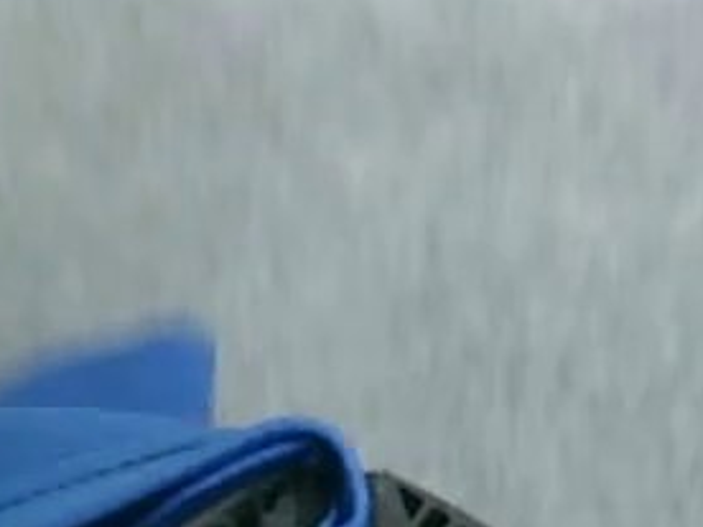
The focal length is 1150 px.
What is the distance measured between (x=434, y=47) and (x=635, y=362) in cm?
14.8

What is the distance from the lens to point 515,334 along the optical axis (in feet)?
1.118

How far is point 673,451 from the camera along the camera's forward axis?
314 millimetres

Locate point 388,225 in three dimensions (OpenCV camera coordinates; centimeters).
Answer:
(1.2, -1.2, 37.0)

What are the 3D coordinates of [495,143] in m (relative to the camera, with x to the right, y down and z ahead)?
(0.049, -0.041, 0.388)

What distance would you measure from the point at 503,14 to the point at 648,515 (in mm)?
204

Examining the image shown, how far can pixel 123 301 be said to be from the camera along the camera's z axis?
1.175 feet

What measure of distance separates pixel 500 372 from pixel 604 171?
0.087m

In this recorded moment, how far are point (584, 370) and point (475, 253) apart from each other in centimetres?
5.4

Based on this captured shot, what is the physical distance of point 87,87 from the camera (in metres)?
0.415

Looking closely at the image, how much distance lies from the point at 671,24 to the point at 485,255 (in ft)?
0.423

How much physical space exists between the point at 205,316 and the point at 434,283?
0.230ft

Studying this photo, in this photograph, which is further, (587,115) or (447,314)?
(587,115)

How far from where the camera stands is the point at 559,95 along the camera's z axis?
15.76 inches

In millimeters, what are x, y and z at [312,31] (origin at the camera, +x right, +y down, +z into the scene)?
(-14, -85, 427)

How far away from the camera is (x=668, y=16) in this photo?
0.420 m

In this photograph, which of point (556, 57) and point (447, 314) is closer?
point (447, 314)

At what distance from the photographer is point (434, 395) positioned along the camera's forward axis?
1.085 ft

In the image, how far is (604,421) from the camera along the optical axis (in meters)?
0.321

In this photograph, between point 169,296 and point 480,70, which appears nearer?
point 169,296

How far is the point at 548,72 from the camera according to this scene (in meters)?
0.408
